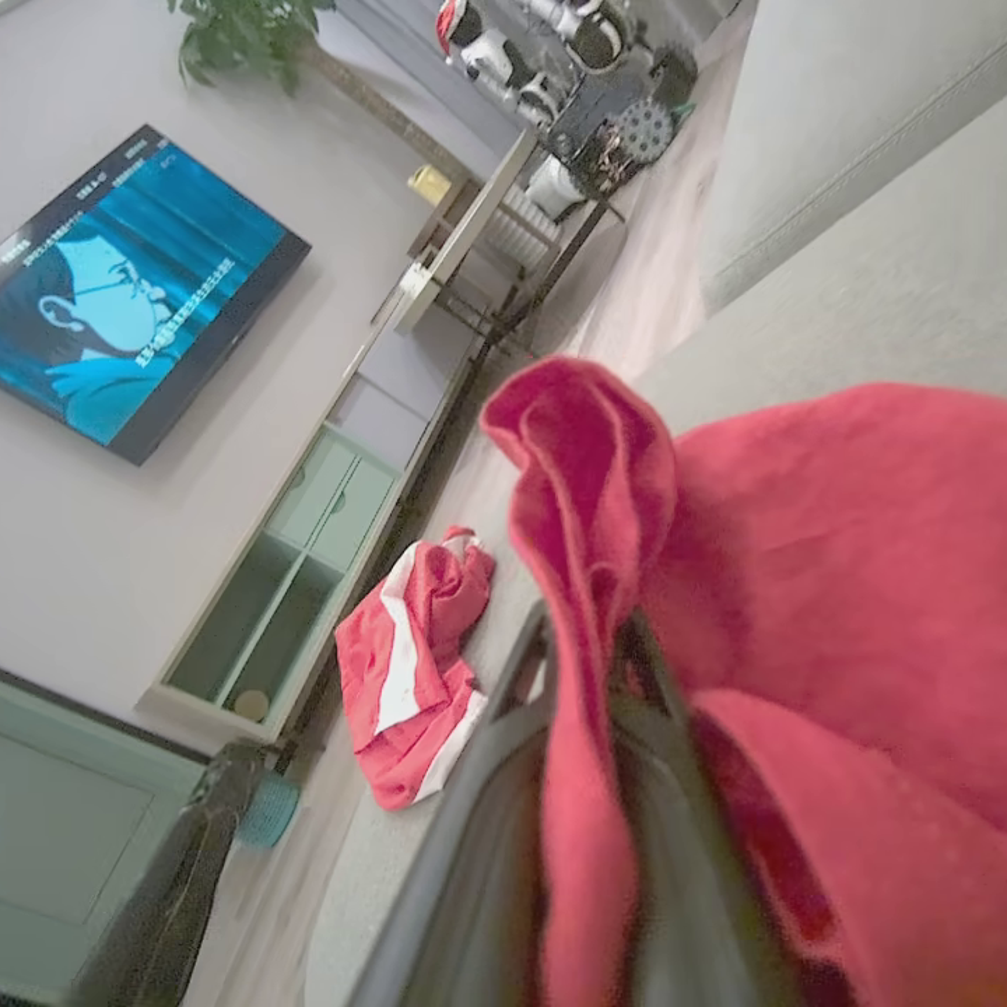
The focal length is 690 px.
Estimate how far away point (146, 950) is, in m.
0.251
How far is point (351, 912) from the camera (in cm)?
45.6
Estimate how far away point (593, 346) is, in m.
2.003
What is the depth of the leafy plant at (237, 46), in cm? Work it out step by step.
Physical size: about 55.1 cm
Endpoints: (181, 46), (316, 46)
Size in pixels = 316 - 181 = 135 px
Distance from the camera = focal length * physical size / size in pixels = 690 * 55.1 / 135 = 281.6 cm
